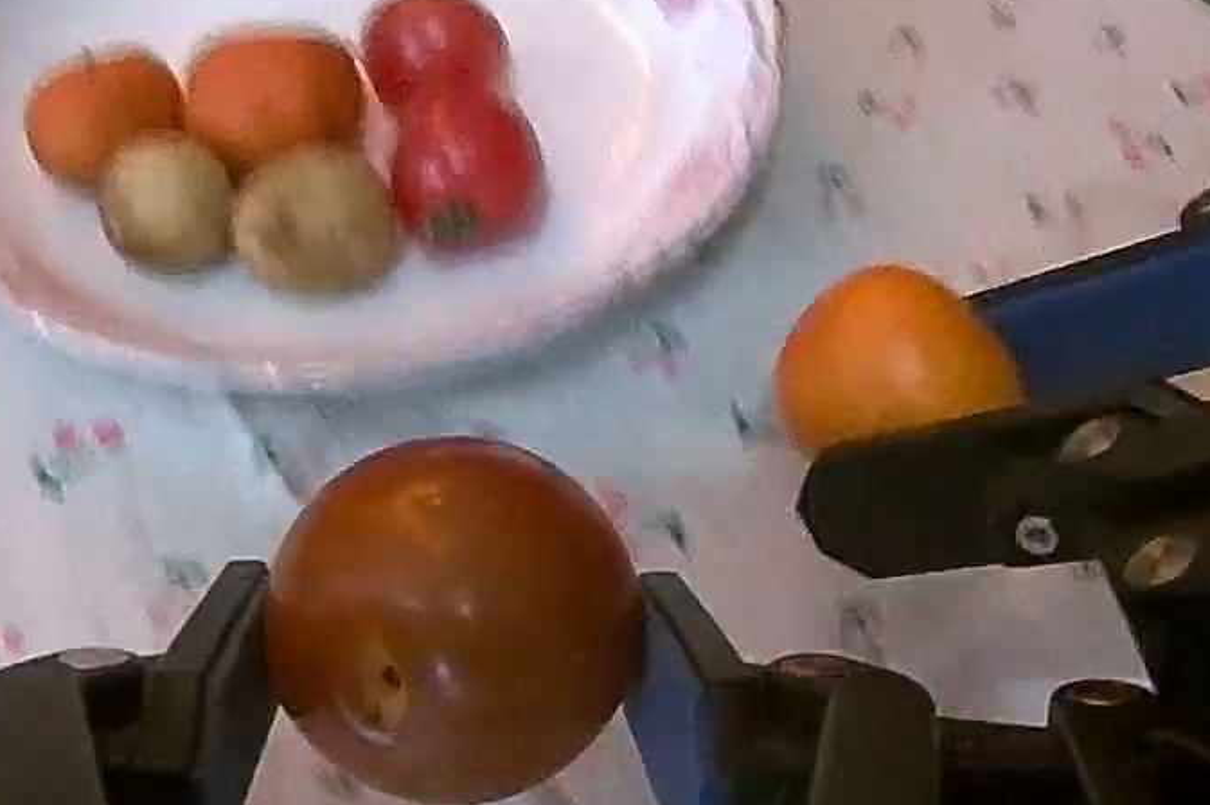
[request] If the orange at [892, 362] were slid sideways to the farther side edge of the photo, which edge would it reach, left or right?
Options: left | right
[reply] left
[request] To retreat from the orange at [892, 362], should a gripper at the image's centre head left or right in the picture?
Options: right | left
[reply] left
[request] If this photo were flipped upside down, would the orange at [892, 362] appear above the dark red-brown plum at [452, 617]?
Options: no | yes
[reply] no
